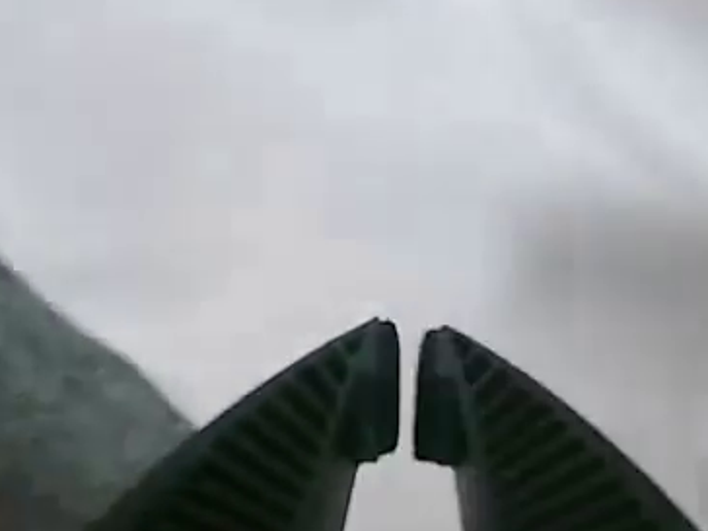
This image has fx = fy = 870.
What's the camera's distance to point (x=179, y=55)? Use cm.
~15.8 centimeters

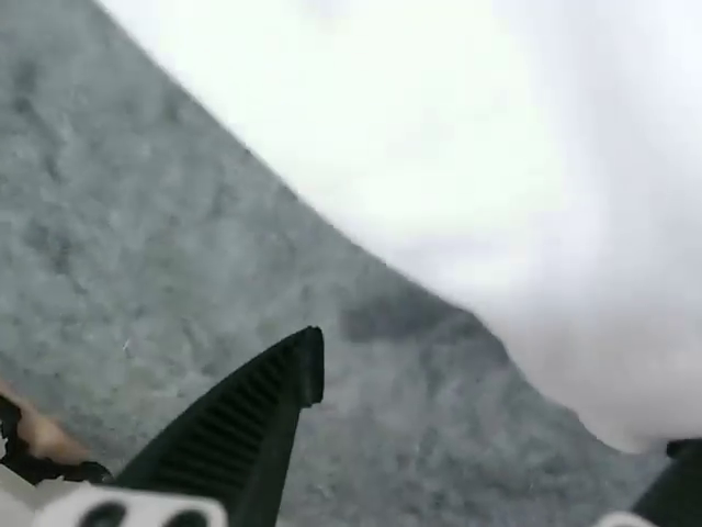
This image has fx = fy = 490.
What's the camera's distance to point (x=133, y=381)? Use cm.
~18.9 centimeters

